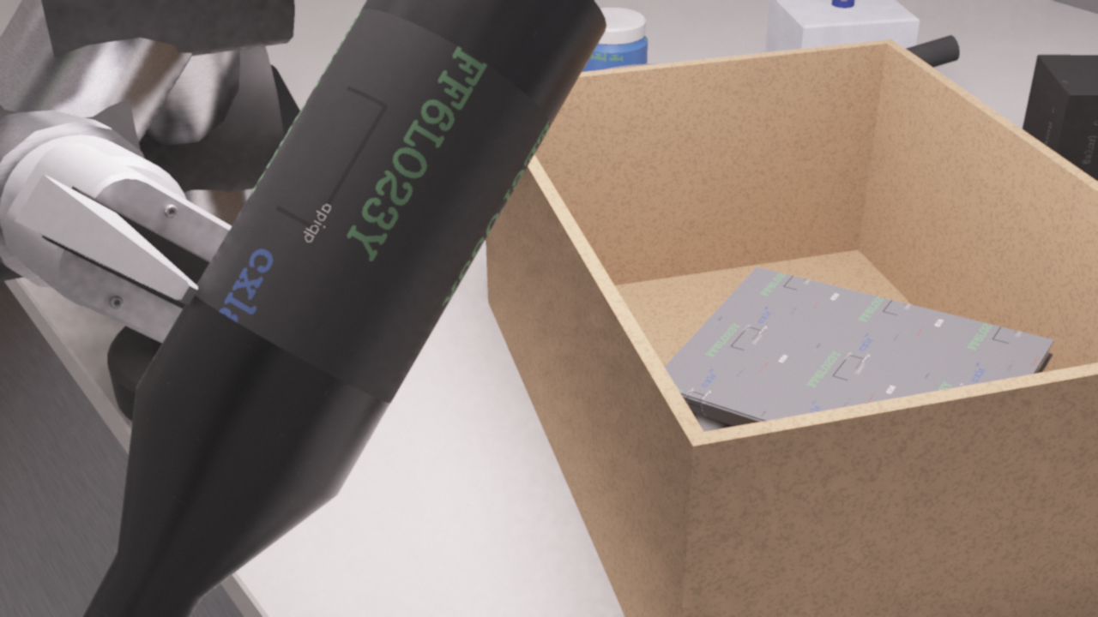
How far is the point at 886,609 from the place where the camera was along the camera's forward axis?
590 mm

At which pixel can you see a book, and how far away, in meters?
[835,351], 0.697 meters

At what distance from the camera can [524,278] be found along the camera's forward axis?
782 millimetres

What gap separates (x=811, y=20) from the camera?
1.106 metres

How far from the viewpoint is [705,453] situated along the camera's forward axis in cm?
50.9

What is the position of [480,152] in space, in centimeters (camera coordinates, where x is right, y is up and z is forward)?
(-2.2, 5.0, 40.7)

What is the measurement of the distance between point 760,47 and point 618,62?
0.334 metres

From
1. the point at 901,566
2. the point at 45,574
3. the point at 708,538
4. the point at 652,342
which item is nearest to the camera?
the point at 708,538

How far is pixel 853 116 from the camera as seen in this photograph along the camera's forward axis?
0.914 meters

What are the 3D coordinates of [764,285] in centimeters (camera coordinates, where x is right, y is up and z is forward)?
(12.9, 1.4, 75.7)

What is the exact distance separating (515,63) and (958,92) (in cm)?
49.6

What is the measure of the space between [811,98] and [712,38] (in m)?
0.512

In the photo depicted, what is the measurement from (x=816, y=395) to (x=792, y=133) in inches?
11.64

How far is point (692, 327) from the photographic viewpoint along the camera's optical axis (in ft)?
2.908

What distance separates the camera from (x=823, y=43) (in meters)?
1.107

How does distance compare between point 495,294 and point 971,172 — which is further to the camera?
point 495,294

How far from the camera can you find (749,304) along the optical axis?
745 mm

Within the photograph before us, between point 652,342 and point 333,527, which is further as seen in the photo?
point 652,342
